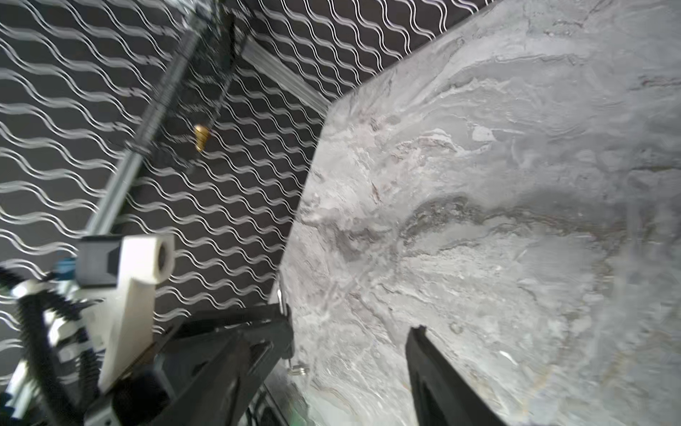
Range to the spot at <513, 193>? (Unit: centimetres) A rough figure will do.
It's 28 cm away.
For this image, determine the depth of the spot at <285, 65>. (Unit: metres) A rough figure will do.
Looks like 0.68 m.
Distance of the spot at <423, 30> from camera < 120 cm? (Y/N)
Y
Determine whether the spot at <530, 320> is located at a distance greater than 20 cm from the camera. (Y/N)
Y
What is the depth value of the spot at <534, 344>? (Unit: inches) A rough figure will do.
About 9 in from the camera.
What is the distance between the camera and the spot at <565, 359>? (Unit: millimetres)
Approximately 215 mm.
